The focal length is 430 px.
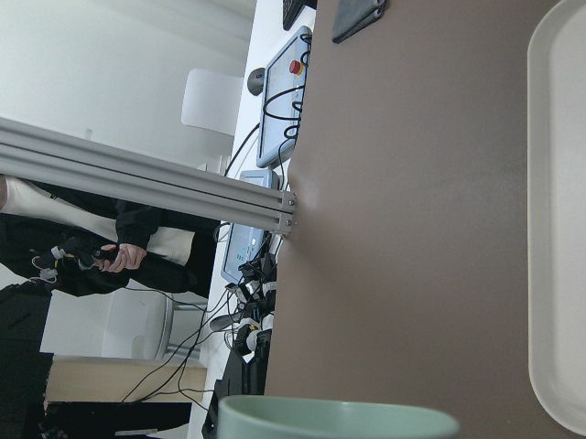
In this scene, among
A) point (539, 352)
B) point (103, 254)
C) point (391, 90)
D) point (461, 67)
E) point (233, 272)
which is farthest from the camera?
point (103, 254)

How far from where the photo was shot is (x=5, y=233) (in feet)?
4.520

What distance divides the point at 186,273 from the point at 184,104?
42.51 inches

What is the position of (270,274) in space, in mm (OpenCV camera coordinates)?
(-48, 110, 883)

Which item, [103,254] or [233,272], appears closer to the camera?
[233,272]

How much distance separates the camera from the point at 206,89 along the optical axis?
218.9 cm

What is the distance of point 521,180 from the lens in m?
0.339

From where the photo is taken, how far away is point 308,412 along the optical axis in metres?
0.238

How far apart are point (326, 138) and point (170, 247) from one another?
38.69 inches

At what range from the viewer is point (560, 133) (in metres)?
0.317

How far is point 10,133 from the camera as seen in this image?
507 millimetres

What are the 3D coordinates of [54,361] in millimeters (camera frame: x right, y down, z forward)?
(-590, 346, 1048)

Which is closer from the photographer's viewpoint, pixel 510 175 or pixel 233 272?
pixel 510 175

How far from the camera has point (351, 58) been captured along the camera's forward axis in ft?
2.038

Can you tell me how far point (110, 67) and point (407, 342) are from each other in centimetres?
253.0

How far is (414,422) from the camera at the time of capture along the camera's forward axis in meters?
0.234

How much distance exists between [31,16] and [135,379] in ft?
7.015

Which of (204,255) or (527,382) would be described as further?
(204,255)

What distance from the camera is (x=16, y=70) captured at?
7.237ft

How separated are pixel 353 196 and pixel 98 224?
113.0 centimetres

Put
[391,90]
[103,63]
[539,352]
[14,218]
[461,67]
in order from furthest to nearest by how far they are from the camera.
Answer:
[103,63] → [14,218] → [391,90] → [461,67] → [539,352]

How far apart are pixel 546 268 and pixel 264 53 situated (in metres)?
1.158

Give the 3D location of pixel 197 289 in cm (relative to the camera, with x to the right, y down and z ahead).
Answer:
(-35.3, 24.8, 156.4)
